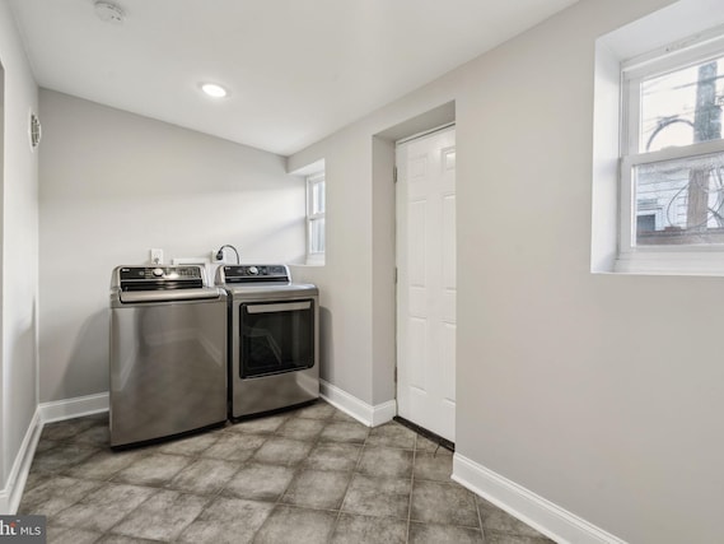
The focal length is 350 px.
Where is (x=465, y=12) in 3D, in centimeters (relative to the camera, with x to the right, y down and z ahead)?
(44, -112, 150)

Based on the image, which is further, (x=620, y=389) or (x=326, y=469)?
(x=326, y=469)

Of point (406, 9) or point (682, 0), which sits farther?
point (406, 9)

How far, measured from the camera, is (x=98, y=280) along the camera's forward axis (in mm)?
2723

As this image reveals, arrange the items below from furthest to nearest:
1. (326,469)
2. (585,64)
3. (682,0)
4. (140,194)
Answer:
1. (140,194)
2. (326,469)
3. (585,64)
4. (682,0)

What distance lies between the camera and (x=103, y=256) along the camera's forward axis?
2.74 metres

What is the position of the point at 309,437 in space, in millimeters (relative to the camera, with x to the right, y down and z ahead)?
(-345, 1097, 2318)

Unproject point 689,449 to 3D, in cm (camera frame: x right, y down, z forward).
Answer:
(108, 58, 114)

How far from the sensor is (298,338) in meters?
2.82

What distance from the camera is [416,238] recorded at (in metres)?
2.42

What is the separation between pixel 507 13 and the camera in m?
1.49

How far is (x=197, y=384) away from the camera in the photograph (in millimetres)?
2321

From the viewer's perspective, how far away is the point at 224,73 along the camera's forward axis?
2123 millimetres

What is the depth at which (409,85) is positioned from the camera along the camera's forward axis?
211cm

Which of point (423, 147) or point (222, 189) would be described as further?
point (222, 189)

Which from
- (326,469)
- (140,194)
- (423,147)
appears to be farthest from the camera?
(140,194)

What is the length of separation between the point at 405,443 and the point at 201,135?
3.01m

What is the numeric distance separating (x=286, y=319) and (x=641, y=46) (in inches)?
99.7

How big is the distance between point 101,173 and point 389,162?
2229mm

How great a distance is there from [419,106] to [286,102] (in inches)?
37.2

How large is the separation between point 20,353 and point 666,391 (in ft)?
9.95

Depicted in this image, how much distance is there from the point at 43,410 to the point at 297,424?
183 centimetres

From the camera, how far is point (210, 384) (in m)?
2.37
